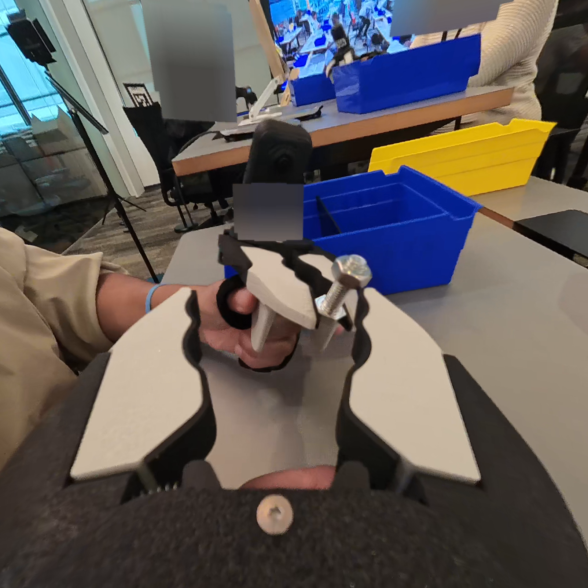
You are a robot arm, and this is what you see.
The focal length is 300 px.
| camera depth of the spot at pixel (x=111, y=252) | 285.1 centimetres |
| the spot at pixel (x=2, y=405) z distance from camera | 25.6 centimetres |
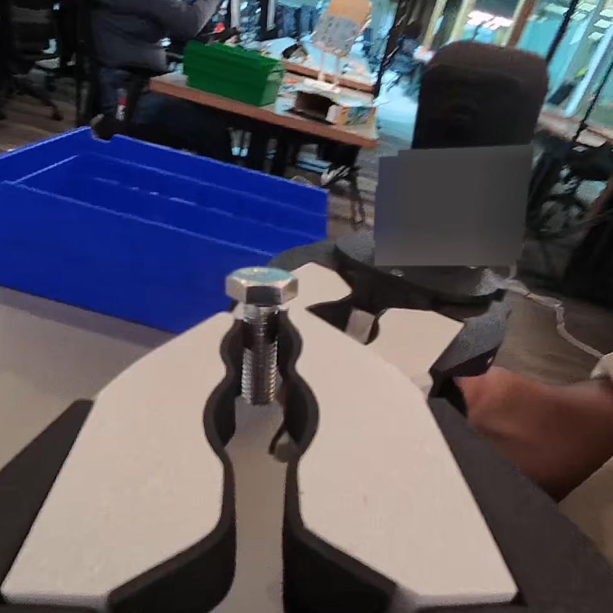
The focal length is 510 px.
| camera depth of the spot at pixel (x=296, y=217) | 58.3 centimetres |
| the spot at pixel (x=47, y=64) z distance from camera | 465.3 centimetres |
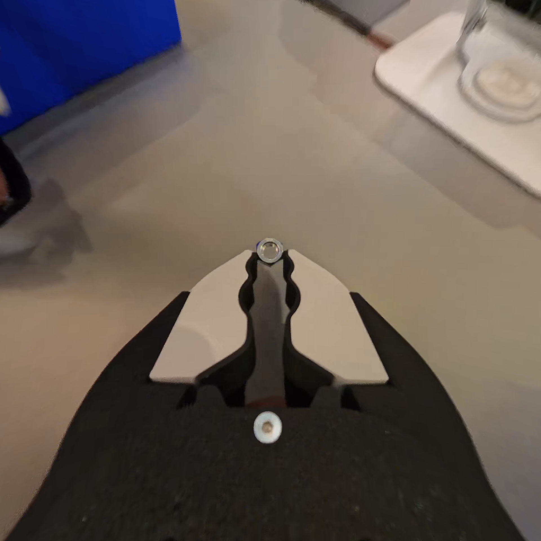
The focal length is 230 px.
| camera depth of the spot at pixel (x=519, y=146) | 21.3 centimetres |
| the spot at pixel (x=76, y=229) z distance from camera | 17.9 centimetres |
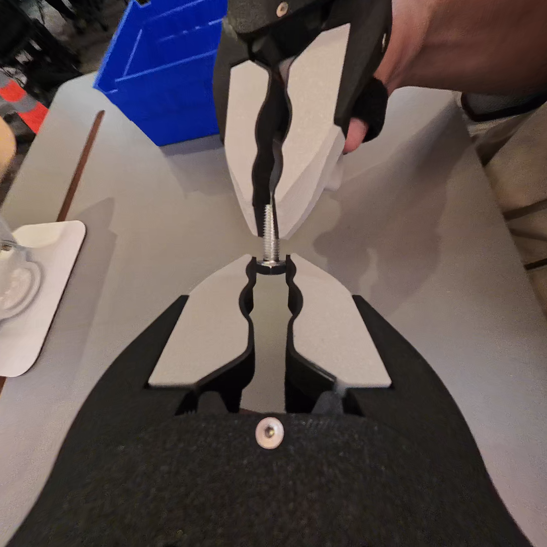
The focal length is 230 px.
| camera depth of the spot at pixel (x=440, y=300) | 20.9 centimetres |
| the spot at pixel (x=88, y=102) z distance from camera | 49.3 centimetres |
